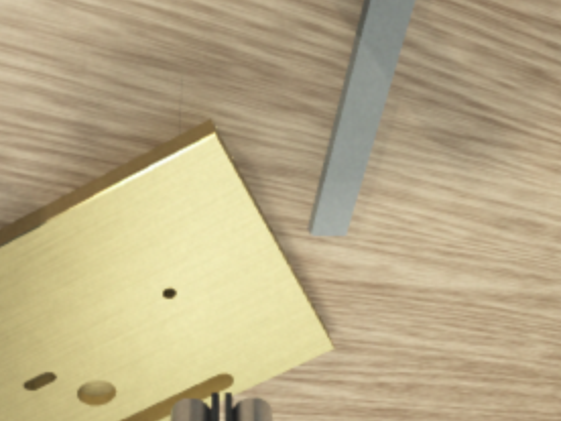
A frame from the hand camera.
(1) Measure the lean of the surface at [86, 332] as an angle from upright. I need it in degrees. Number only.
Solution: 90
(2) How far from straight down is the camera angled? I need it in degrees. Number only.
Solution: 36
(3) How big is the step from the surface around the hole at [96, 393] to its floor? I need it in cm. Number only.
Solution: 0.5
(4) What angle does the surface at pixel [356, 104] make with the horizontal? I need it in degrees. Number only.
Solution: 1
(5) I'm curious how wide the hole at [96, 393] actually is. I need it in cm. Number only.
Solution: 1.4
